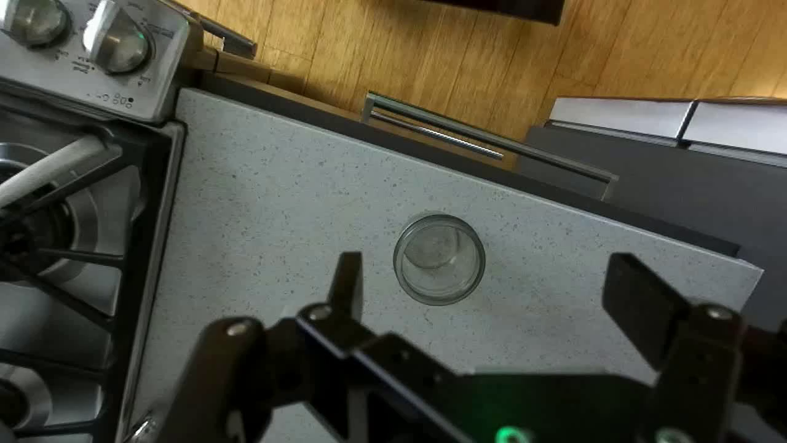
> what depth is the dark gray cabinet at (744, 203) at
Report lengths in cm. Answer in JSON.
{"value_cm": 60.1}
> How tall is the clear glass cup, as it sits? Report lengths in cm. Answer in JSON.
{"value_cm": 7.1}
